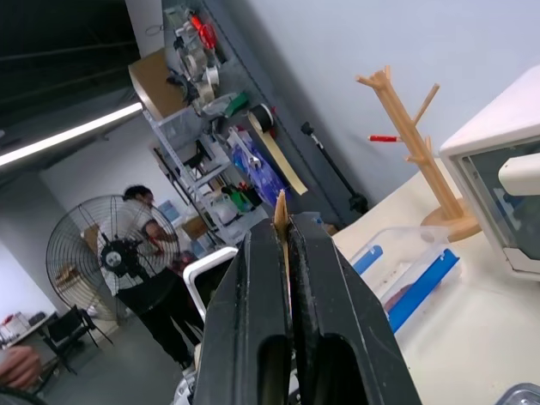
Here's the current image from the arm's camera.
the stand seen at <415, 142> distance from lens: 57.8 centimetres
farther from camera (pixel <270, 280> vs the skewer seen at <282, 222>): The skewer seen at <282, 222>
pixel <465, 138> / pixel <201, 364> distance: 36.9 centimetres
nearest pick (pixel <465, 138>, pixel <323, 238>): Pixel <323, 238>
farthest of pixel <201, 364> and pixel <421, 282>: Pixel <421, 282>
